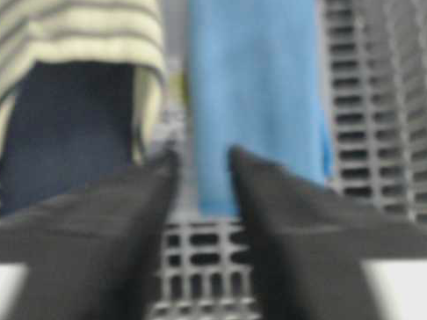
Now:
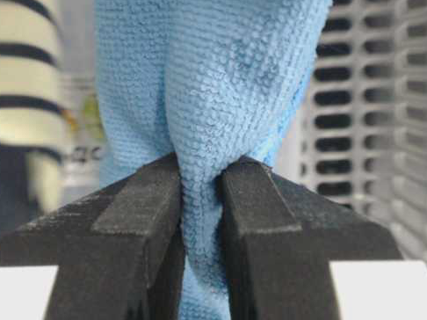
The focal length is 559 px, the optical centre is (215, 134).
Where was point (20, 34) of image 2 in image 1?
[146, 4]
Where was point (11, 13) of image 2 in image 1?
out of view
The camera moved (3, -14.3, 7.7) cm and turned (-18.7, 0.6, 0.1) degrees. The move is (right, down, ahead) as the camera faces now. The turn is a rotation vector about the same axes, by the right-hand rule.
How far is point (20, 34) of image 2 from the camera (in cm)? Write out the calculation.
Same point in image 1: (146, 4)
Lens distortion: small
Corrected for the turn = (146, 4) rotated by (18.7, -0.6, -0.1) degrees = (129, -213)
Shift in y = -213 - 34 = -247 px
Pixels from centre = -213 - 134 = -347 px
Depth = (focal length * move down - pixels from centre * move ahead) / shift = (559 * (-14.3) - (-347) * 7.7) / (-247) = (-7993.7 - (-2671.9)) / (-247) = -5321.8 / (-247) = 21.5 cm
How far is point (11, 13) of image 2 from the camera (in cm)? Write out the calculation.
Same point in image 1: out of view, so can't triangulate
Depth ≈ 21.4 cm
